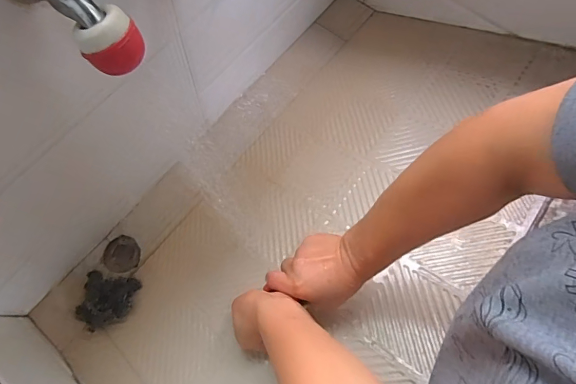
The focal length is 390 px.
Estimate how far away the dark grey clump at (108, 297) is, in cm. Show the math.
Endpoints: (110, 275), (90, 332)
Real size ≈ 9.4 cm
Size in pixels = √((110 - 90)² + (332 - 275)²) = 60 px
Distance = focal length · real size / size in pixels = 390 · 9.4 / 60 = 61.1 cm
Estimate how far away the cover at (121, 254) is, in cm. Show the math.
Endpoints: (101, 256), (141, 256)
Real size ≈ 6.7 cm
Size in pixels = 141 - 101 = 40 px
Distance = focal length · real size / size in pixels = 390 · 6.7 / 40 = 65.3 cm
